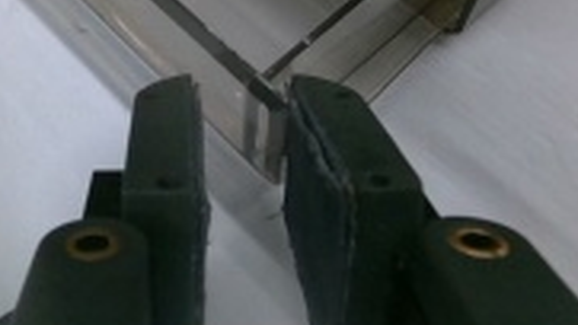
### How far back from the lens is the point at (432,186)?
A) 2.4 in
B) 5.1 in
B)

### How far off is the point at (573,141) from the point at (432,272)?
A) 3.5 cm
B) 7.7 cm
B)

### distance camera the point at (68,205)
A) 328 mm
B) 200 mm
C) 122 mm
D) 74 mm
C)

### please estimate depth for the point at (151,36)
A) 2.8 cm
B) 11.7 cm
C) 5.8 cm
B)

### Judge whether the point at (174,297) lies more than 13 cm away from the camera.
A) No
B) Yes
A)

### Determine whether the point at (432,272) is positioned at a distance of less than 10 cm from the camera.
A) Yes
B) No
A)

